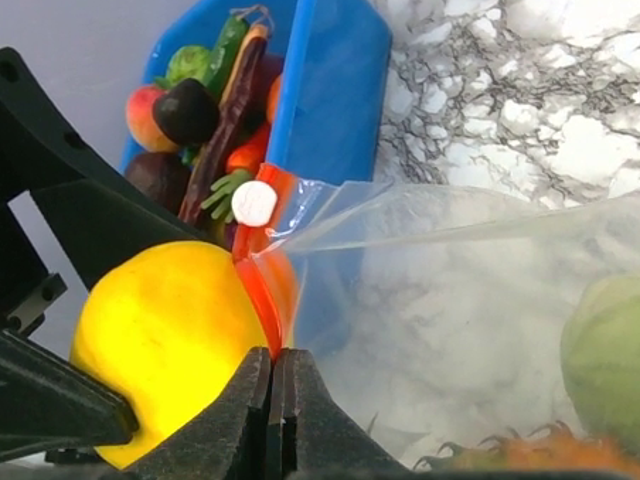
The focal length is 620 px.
Can you tell if the point at (477, 0) is more than 1100 millimeters away from the camera? Yes or no?

No

Can you tell if the point at (330, 47) is more than 800 millimeters away from the camera? Yes or no?

No

Can you tell if the point at (574, 411) is more than 200 millimeters away from the camera? Yes or no?

Yes

Can you tell if the point at (579, 194) is more than 700 millimeters away from the camera? Yes or no?

No

Can you tell if the point at (2, 172) is more than 300 millimeters away from the camera? Yes or no?

No

